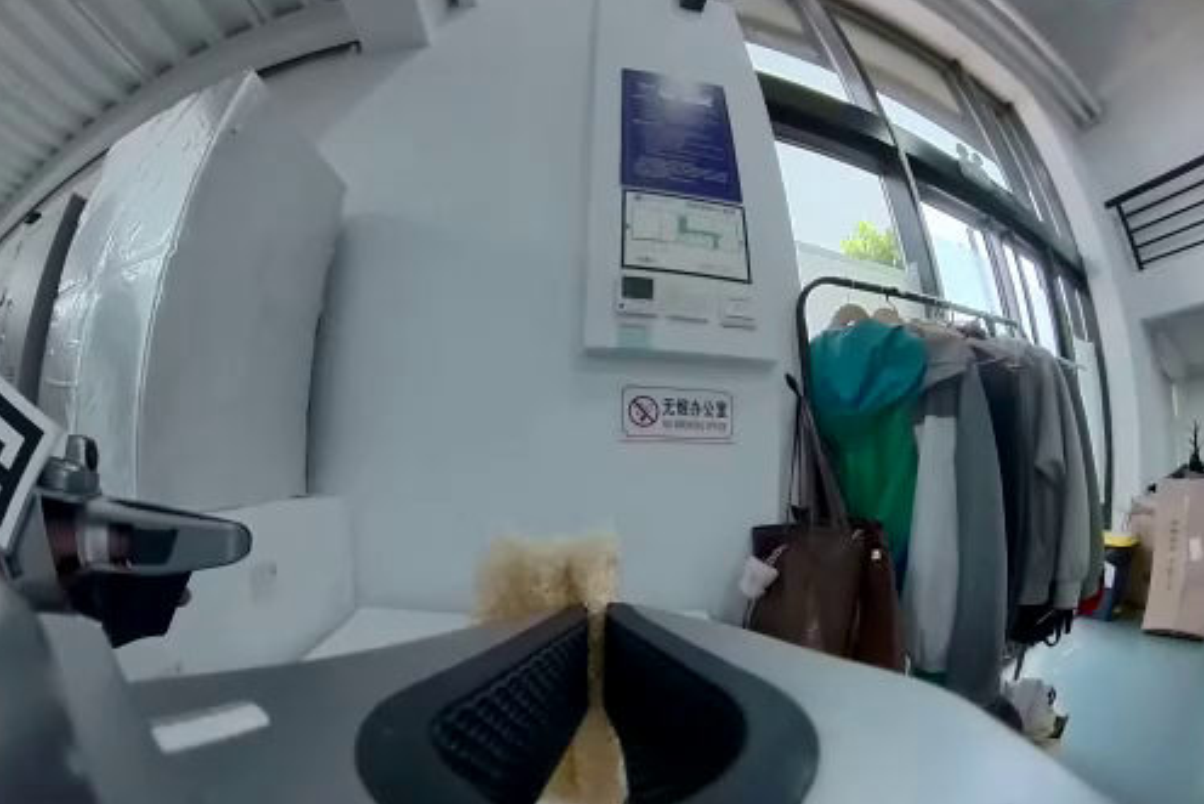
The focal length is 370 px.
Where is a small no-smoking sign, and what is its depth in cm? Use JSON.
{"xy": [676, 416], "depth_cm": 76.8}
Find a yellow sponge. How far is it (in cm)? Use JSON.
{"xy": [547, 576], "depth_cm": 12.2}
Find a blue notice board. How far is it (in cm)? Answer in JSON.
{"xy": [678, 139], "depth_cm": 78.2}
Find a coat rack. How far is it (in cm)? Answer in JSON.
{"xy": [909, 467], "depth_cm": 62.4}
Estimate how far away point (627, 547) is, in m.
0.735
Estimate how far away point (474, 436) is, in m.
0.715
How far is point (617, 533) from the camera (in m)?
0.735
